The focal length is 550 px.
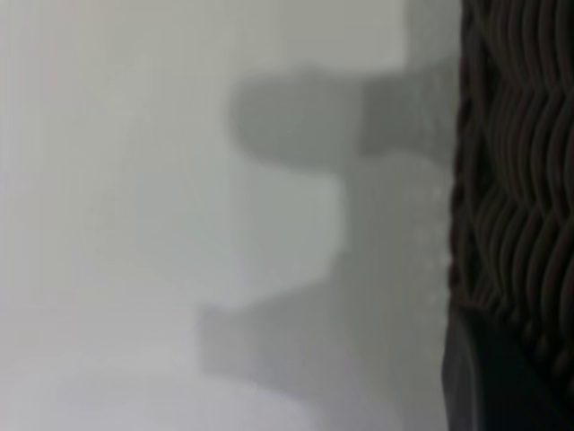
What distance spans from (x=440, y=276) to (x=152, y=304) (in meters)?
0.109

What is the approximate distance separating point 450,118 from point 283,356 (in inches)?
4.19

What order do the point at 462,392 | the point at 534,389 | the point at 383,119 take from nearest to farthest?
the point at 534,389 < the point at 462,392 < the point at 383,119

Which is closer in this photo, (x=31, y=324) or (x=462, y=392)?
(x=462, y=392)

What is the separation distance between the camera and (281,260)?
0.205 m

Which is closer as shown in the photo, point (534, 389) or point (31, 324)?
point (534, 389)

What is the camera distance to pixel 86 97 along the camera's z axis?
0.198 meters

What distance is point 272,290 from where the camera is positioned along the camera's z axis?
207mm

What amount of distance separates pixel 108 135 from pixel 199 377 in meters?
0.098

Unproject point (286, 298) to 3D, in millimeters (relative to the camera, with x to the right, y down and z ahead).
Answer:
(-2, 29, 207)

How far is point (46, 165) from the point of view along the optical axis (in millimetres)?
202

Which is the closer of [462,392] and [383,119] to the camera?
[462,392]

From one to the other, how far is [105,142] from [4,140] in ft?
0.122

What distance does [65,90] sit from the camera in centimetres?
19.8

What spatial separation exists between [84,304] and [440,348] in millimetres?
135

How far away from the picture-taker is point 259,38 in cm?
19.1

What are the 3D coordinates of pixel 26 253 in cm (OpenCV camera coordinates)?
(-10.0, 1.2, 20.8)

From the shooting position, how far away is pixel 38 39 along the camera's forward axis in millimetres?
195

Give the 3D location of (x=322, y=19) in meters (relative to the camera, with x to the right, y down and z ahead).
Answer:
(0.010, -0.069, 0.188)

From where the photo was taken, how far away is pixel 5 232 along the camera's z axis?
20.7 cm

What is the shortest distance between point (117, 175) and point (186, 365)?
0.077 metres

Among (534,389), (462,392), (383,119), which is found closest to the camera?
(534,389)

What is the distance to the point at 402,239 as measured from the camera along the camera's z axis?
0.656ft
